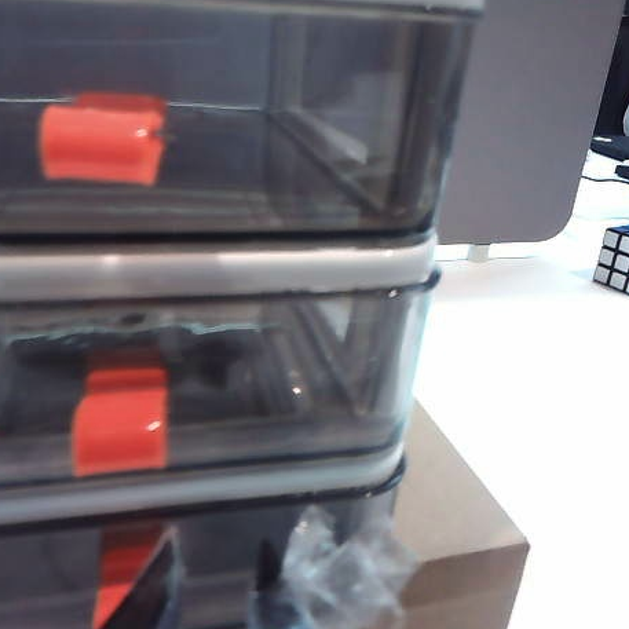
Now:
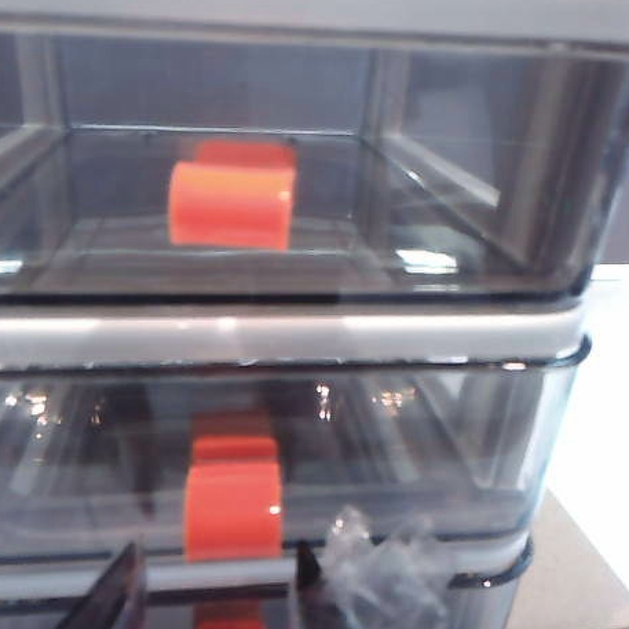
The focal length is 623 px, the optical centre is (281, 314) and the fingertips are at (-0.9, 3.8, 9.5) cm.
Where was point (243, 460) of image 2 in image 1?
[132, 389]
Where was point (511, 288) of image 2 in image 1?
[368, 227]
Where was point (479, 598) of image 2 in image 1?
[362, 507]
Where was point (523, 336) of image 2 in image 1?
[376, 266]
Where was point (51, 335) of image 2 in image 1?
out of view
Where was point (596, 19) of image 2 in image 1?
out of view
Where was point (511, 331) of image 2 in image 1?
[364, 262]
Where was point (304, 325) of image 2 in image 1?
[182, 260]
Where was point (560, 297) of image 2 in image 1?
[409, 234]
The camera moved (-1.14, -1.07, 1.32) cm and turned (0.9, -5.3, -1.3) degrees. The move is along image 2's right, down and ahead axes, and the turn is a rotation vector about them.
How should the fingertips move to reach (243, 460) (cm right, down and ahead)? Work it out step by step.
In image 1: (132, 389)
Lens distortion: small
Corrected for the turn = (132, 389) rotated by (-0.9, 5.3, 1.3) degrees = (190, 395)
Disparity in y = 395 - 460 = -65 px
Pixels from centre = 395 - 314 = 81 px
Depth = (focal length × move down - pixels from centre × move ahead) / disparity = (623 × (-1.07) - 81 × 1.32) / (-65) = (-666.61 - 106.92) / (-65) = -773.53 / (-65) = 11.9 cm
Right of the camera = (x - centre x) × depth / focal length = (243 - 281) × 11.9 / 623 = -0.7 cm
Down from the camera = (y - centre y) × depth / focal length = (460 - 314) × 11.9 / 623 = 2.8 cm
From the fingertips = (right, down, depth) - fingertips = (-0.7, 2.8, 11.9) - (-0.9, 3.8, 9.5) = (0.2, -1.0, 2.4) cm
Between the fingers? no
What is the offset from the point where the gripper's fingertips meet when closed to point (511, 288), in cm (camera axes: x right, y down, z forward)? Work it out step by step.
In image 1: (368, 227)
Lens distortion: small
Corrected for the turn = (368, 227) rotated by (-0.9, 5.3, 1.3) degrees = (429, 238)
Disparity in x = 429 - 511 = -82 px
Pixels from centre = 429 - 281 = 148 px
Depth = (focal length × move right - pixels from centre × move ahead) / disparity = (623 × (-1.14) - 148 × 1.32) / (-82) = (-710.22 - 195.36) / (-82) = -905.58 / (-82) = 11.0 cm
Right of the camera = (x - centre x) × depth / focal length = (511 - 281) × 11.0 / 623 = 4.1 cm
Down from the camera = (y - centre y) × depth / focal length = (288 - 314) × 11.0 / 623 = -0.5 cm
From the fingertips = (right, down, depth) - fingertips = (4.1, -0.5, 11.0) - (-0.9, 3.8, 9.5) = (5.0, -4.3, 1.5) cm
Between the fingers? no
